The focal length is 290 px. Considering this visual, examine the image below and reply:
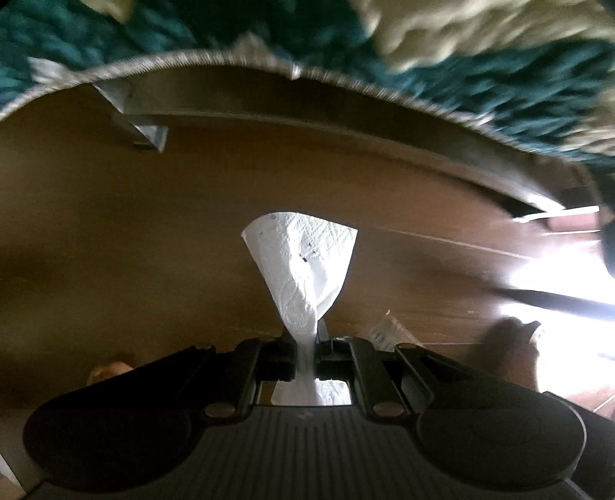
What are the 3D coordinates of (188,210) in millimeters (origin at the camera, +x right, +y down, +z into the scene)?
(-133, -54, 310)

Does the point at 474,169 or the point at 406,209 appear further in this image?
the point at 406,209

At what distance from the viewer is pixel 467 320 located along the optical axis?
36.3cm

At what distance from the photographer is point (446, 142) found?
234 mm

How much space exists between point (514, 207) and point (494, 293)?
5.67 inches

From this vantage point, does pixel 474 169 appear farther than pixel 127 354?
No

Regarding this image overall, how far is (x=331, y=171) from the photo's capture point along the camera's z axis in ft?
1.08

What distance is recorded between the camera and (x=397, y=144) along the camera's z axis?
0.24 meters

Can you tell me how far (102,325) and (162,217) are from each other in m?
0.17

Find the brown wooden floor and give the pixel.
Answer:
[135, 216]

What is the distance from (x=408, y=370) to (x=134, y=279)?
1.073 ft

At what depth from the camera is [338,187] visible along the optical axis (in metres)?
0.33

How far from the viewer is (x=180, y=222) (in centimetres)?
31.0

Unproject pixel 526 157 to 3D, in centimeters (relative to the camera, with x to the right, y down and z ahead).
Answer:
(26.4, -11.7, 24.8)

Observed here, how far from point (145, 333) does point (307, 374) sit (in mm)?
285

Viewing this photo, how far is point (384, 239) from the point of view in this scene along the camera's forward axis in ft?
1.12

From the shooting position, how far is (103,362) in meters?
0.30

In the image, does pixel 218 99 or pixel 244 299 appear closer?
pixel 218 99
